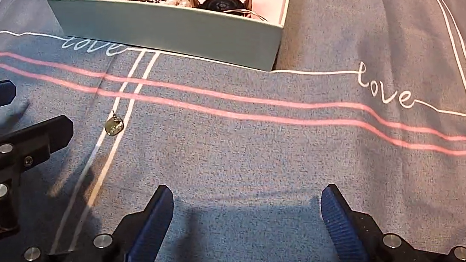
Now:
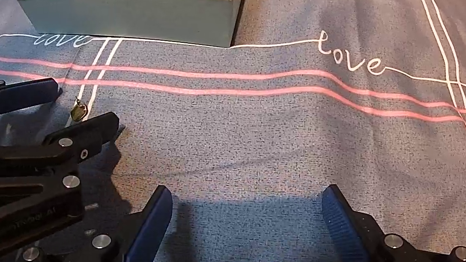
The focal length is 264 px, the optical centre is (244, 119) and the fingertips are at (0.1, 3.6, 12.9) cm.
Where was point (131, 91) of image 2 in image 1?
[172, 109]
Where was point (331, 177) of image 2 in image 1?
[366, 207]
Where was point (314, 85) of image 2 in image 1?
[355, 118]
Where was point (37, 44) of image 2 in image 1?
[65, 47]
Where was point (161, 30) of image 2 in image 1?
[201, 47]
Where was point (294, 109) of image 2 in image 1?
[336, 142]
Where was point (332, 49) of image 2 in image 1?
[369, 82]
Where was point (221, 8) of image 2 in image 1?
[270, 34]
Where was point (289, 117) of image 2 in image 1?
[331, 149]
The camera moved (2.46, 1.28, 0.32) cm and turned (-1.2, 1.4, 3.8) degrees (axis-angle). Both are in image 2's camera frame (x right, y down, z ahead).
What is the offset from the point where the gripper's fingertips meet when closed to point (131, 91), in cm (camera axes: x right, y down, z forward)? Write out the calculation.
Same point in image 1: (172, 109)
Lens distortion: too large to triangulate
Depth ≈ 17.3 cm
Right of the camera ≈ -7.9 cm
Down from the camera ≈ -2.0 cm
From the fingertips = (right, down, depth) - fingertips = (-7.9, -2.0, 17.3) - (0.1, 3.6, 12.9) = (-8.0, -5.6, 4.4) cm
Between the fingers? no
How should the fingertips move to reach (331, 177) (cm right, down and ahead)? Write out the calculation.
Same point in image 1: (366, 207)
Lens distortion: too large to triangulate
Depth ≈ 14.0 cm
Right of the camera ≈ 4.9 cm
Down from the camera ≈ 3.3 cm
From the fingertips = (right, down, depth) - fingertips = (4.9, 3.3, 14.0) - (0.1, 3.6, 12.9) = (4.8, -0.3, 1.1) cm
Between the fingers? maybe
